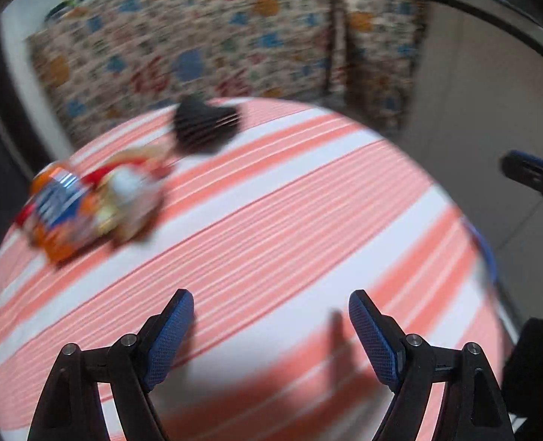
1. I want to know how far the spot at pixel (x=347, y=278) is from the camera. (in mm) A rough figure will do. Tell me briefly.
Approximately 141 mm.
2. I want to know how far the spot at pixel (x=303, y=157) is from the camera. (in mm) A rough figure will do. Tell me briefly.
Approximately 212 mm.
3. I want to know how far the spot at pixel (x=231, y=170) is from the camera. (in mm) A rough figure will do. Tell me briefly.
Approximately 205 mm.
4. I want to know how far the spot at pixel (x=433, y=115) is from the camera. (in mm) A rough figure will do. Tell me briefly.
Approximately 492 mm.
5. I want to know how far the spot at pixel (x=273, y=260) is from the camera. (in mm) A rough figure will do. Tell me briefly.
Approximately 149 mm.
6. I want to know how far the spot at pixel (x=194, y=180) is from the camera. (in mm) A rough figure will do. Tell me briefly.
Approximately 199 mm.
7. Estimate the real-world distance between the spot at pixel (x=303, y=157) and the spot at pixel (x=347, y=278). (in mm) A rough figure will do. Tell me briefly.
About 121 mm apart.
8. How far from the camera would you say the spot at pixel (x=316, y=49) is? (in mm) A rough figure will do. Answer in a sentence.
It's roughly 590 mm from the lens.
